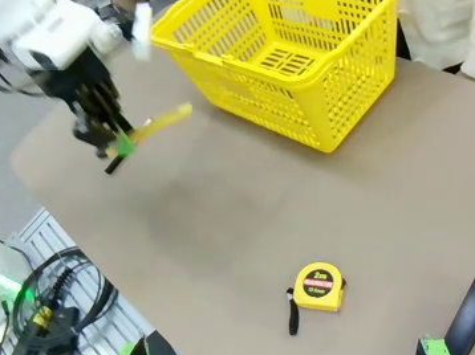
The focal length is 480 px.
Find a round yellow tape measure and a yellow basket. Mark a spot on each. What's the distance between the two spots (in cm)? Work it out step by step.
Round yellow tape measure: at (320, 282), depth: about 58.3 cm
Yellow basket: at (284, 40), depth: about 89.3 cm
Difference across the image: about 41.2 cm
Depth difference = 89.3 - 58.3 = 31.0 cm
Total distance = sqrt(difference across the image^2 + depth difference^2) = sqrt(41.2^2 + 31.0^2) = 51.6 cm
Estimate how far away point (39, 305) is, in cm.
89.3
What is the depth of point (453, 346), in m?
0.468
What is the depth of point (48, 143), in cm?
99.6
